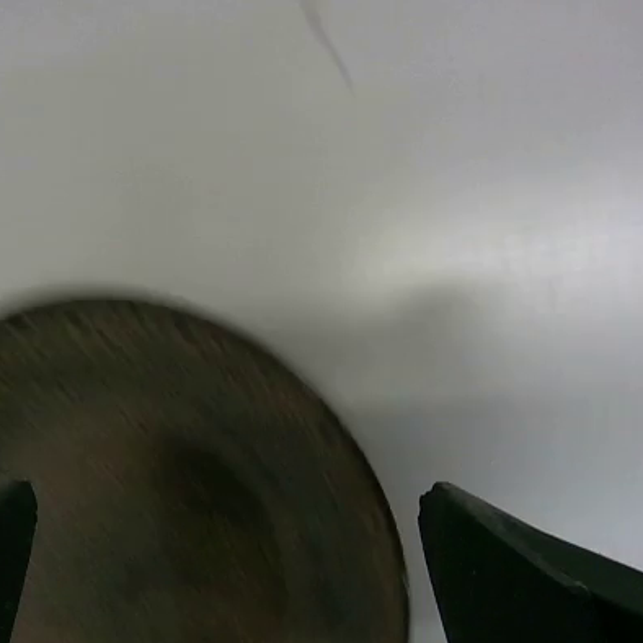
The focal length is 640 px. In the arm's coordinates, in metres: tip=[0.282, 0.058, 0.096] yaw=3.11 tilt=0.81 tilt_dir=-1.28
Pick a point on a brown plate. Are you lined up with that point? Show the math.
Brown plate: pixel (211, 632)
Going straight down, the gripper lands at: (312, 431)
Gap right in the picture ≈ -0.044 m
Gap up in the picture ≈ -0.089 m
Picture right, in the arm's axes = (cos(yaw), sin(yaw)) = (cos(3.11), sin(3.11)) = (-1.000, 0.032)
Picture up, in the arm's axes = (-sin(yaw), cos(yaw)) = (-0.032, -1.000)
Move = gap right · picture right + gap up · picture up = -0.044 · (-1.000, 0.032) + (-0.089) · (-0.032, -1.000) = (0.047, 0.088) m
Goal = tip + move = (0.282, 0.058) + (0.047, 0.088) = (0.329, 0.146) m
Distance to move = √(0.047² + 0.088²) = 0.100 m
Lined up (within 0.02 m)? 0.100 ≥ 0.02, so no
